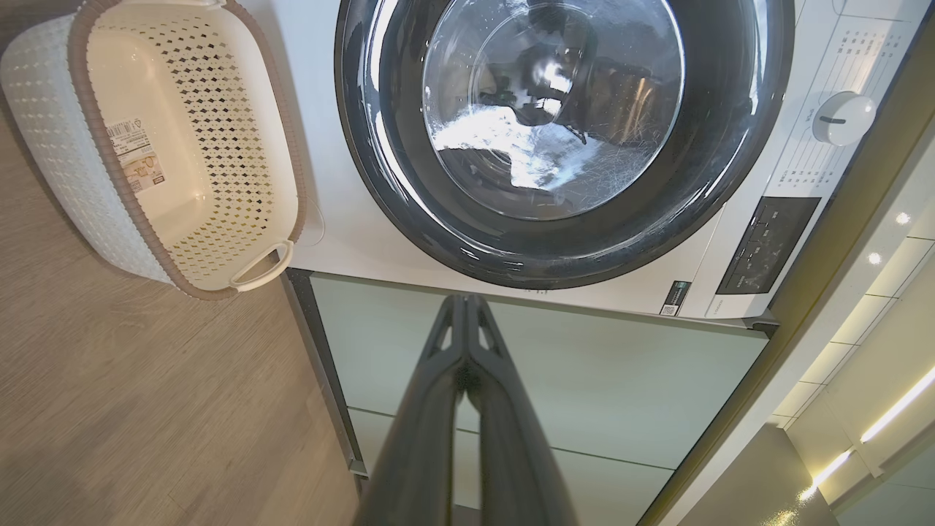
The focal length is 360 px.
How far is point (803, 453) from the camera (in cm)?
127.6
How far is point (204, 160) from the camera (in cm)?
48.7
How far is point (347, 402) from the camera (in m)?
0.869
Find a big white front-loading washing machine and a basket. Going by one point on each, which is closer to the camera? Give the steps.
Big white front-loading washing machine: pixel (582, 152), depth ≈ 45.3 cm
Basket: pixel (141, 82), depth ≈ 39.8 cm
Comparison: 39.8 < 45.3
Closer to the camera: basket
